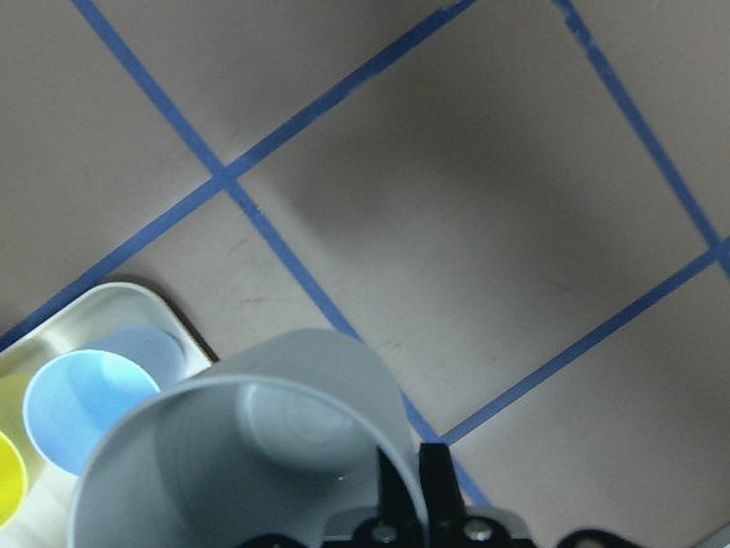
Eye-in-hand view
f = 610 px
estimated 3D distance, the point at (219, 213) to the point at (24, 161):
0.125 m.
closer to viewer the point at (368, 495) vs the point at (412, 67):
The point at (368, 495).
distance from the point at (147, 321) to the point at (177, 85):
0.152 m.
